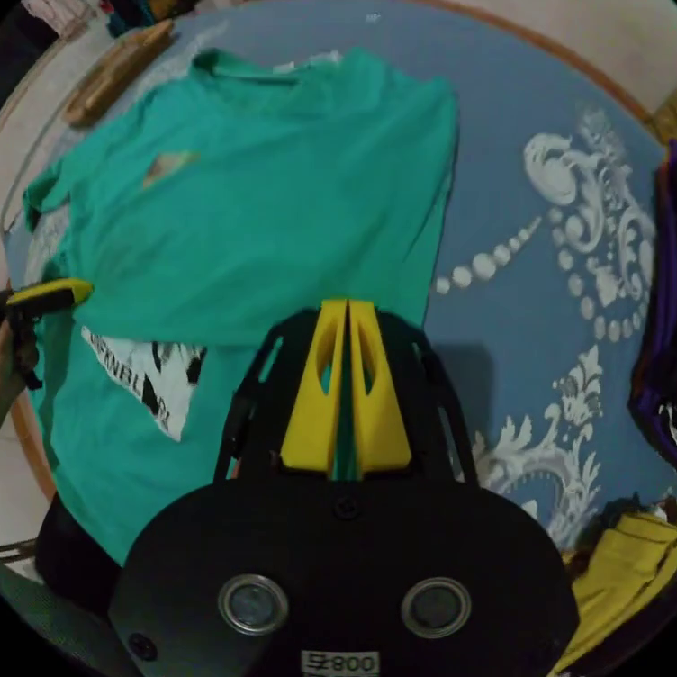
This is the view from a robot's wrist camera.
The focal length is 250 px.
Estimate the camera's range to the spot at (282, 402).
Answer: 7.5cm
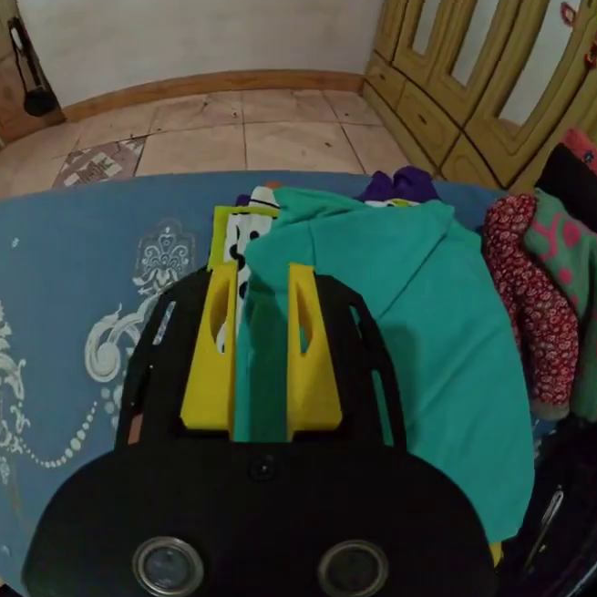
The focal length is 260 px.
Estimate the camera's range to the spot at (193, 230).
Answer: 36.1cm
